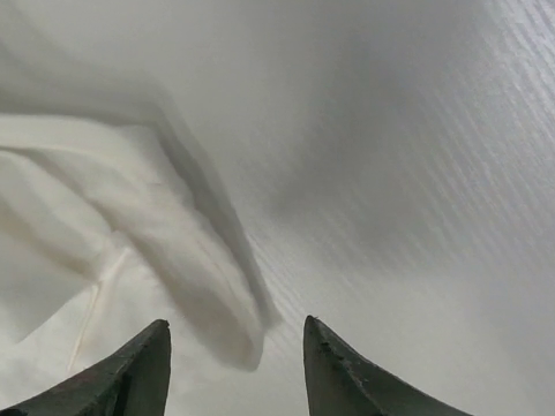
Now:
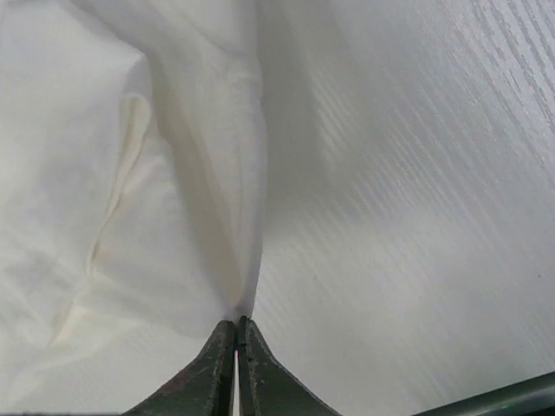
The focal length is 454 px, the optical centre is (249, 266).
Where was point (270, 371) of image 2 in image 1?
on the gripper
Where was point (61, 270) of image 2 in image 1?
hidden
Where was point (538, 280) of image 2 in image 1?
out of view
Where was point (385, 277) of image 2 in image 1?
out of view
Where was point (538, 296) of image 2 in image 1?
out of view
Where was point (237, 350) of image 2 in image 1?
on the gripper
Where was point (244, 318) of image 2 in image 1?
on the gripper
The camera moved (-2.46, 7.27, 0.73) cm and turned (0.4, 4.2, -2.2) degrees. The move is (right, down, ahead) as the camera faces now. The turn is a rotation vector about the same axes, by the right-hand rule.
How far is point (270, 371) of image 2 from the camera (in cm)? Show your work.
Match in image 1: it moves with the camera, so can't triangulate
Estimated depth ≈ 9.8 cm
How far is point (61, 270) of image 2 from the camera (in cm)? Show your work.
Match in image 1: hidden, so can't triangulate
Estimated depth ≈ 25.0 cm
